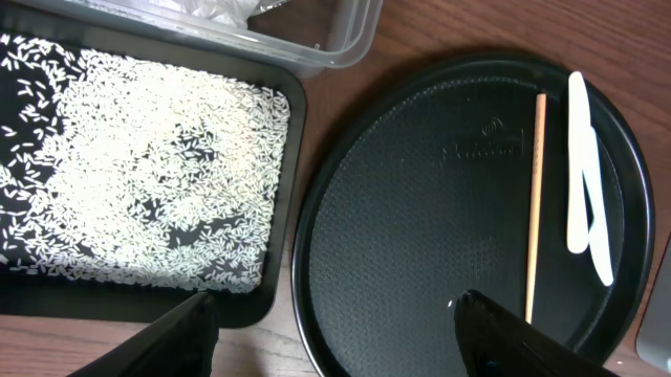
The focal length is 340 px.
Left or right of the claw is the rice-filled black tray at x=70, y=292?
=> Left.
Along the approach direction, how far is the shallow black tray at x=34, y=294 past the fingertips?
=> 4.3 inches.
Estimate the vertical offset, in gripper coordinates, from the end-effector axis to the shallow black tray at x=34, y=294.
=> 3.9 inches down.
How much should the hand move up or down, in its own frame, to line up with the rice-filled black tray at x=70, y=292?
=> 4.1 inches down.
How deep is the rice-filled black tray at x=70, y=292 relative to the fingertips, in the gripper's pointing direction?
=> 4.5 inches.
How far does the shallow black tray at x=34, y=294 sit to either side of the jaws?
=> 8.4 inches left.
